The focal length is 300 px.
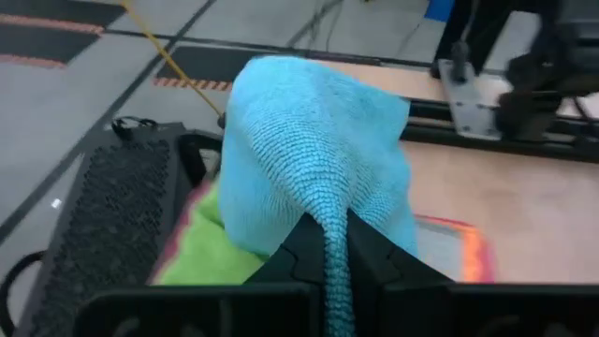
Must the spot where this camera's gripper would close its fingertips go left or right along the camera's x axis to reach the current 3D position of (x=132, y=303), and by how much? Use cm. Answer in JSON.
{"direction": "left", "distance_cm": 3.0}

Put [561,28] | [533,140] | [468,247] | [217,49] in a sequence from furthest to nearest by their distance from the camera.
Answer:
[217,49] → [533,140] → [561,28] → [468,247]

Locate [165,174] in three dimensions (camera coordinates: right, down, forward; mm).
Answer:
(-321, 8, 709)

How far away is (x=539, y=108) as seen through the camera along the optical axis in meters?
0.357

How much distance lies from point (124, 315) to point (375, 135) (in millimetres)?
135

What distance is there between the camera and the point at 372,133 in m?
0.151

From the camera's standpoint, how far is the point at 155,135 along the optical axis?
2.602ft

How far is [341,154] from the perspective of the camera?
0.109 metres

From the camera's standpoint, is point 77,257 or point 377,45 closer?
point 77,257

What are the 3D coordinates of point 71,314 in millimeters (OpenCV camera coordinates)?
(-393, 244, 511)

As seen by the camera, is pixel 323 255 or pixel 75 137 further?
pixel 75 137

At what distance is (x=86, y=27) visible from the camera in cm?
235.0

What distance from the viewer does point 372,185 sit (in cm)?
12.7

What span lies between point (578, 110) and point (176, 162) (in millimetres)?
772

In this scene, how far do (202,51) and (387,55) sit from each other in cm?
131.3

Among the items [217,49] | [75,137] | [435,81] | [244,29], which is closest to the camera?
[435,81]

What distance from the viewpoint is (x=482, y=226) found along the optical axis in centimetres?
33.1

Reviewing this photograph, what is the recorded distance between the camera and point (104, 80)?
1.905 meters

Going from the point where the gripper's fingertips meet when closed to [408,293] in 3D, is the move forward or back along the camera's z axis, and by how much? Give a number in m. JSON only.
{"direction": "back", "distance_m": 0.060}

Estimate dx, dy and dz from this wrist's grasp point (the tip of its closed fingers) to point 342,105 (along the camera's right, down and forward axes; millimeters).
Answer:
(9, -50, 32)

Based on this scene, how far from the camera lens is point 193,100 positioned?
178.3 cm

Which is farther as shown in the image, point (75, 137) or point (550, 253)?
point (75, 137)

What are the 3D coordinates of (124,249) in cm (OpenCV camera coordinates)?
(-34.8, 15.3, 58.7)

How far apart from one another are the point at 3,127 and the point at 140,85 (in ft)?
2.370

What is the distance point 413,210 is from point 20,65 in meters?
2.702

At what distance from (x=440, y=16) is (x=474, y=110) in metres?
2.485

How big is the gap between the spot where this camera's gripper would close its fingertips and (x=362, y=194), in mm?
20
